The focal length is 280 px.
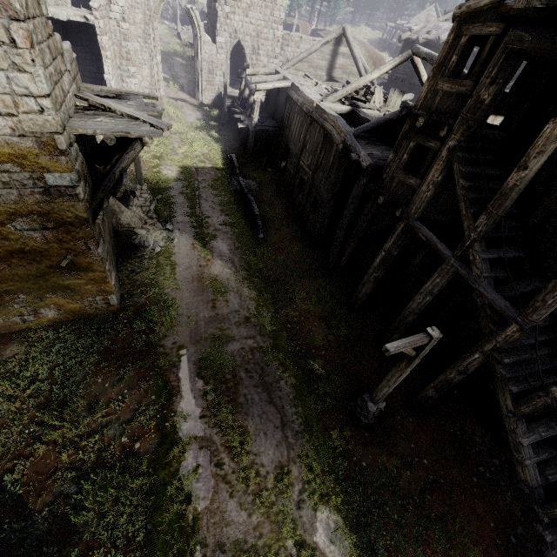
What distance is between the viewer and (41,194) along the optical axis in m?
7.29

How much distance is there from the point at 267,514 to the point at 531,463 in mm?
6757

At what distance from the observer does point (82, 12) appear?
19.3 metres

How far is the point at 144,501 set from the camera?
289 inches

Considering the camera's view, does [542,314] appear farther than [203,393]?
No

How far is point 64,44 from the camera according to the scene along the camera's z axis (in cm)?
884

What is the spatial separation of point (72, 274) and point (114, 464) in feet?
19.3

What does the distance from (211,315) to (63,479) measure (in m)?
6.28

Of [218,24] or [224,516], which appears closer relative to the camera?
[224,516]

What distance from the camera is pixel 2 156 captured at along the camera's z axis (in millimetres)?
6477

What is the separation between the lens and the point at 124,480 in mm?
7613

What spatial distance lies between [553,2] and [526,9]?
911 mm

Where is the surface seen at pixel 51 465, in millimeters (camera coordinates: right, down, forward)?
(-6229, 5129, 7652)

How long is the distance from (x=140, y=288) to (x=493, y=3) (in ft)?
47.0

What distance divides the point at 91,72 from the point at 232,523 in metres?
32.4

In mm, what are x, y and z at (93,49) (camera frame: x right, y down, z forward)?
(-15076, -18695, 22703)

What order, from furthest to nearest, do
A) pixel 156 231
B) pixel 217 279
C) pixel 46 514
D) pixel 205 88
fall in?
pixel 205 88 > pixel 156 231 > pixel 217 279 > pixel 46 514

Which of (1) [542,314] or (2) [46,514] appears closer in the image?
(1) [542,314]

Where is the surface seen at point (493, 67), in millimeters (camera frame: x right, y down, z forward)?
(5431, -5343, 7051)

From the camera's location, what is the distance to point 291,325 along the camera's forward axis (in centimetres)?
1194

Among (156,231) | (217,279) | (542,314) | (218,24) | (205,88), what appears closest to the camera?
(542,314)

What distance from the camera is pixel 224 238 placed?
48.6 feet

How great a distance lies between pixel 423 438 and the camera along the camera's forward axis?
31.3 ft
